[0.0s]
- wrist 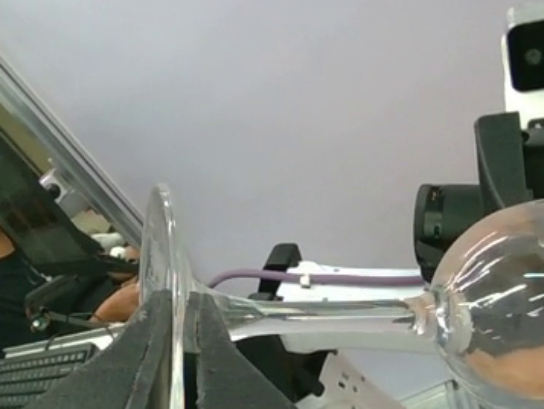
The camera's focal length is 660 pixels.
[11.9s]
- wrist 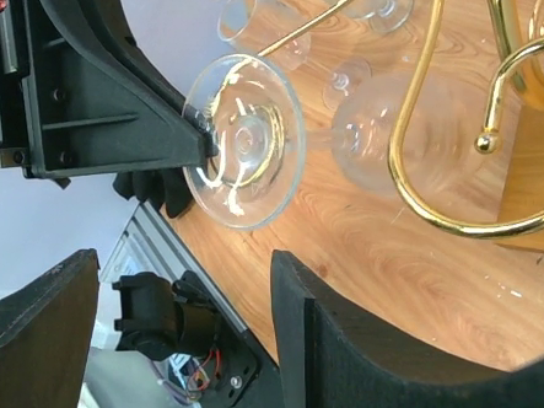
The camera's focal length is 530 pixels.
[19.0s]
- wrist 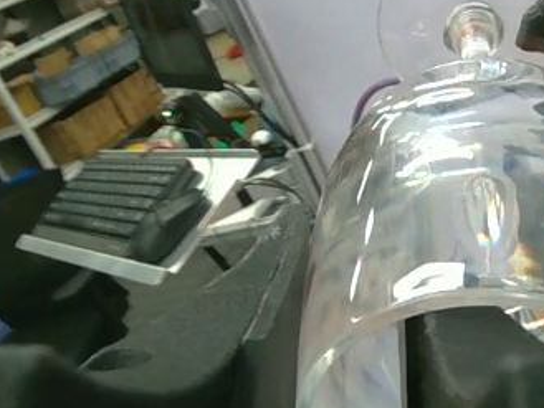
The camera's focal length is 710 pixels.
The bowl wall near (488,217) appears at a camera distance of 4.0 in.
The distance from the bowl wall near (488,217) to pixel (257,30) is 34.6 in.
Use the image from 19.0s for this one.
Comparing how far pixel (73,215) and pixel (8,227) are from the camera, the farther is pixel (8,227).
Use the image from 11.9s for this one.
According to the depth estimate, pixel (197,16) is 31.3 in from the camera.
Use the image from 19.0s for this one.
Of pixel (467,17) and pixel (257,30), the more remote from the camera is pixel (257,30).
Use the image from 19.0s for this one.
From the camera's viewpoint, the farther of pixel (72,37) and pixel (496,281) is pixel (72,37).
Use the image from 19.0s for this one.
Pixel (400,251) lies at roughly 4.0 in from the camera.
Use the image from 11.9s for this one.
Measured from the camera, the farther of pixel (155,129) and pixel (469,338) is pixel (469,338).
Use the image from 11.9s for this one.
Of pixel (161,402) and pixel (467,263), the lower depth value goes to pixel (467,263).
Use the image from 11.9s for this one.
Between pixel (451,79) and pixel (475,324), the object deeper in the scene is pixel (451,79).
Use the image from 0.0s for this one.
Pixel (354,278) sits 20.3 in from the camera.
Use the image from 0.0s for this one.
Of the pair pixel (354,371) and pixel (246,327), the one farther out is pixel (354,371).
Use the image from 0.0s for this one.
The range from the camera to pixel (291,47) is 30.3 in.
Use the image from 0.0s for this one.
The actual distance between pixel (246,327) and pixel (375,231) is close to 15.6 in.
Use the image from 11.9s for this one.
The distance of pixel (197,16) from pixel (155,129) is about 24.8 in.
